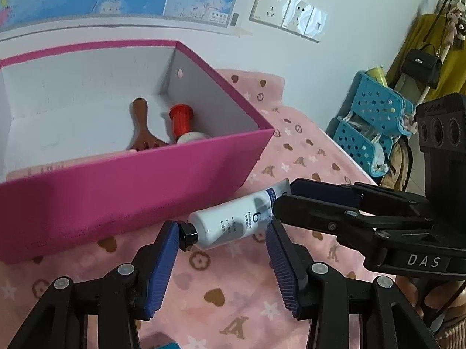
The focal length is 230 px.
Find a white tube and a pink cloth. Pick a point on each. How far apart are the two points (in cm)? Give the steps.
White tube: pixel (237, 218), depth: about 13.3 cm
Pink cloth: pixel (223, 310), depth: about 17.5 cm
Offset in the image plane: about 9.8 cm
Depth offset = 17.5 - 13.3 = 4.2 cm
Total distance = sqrt(offset in the image plane^2 + depth offset^2) = sqrt(9.8^2 + 4.2^2) = 10.7 cm
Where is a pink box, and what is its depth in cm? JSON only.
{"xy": [53, 105], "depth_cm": 27.2}
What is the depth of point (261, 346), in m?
0.154
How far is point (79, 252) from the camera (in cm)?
17.1
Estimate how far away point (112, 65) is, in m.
0.291
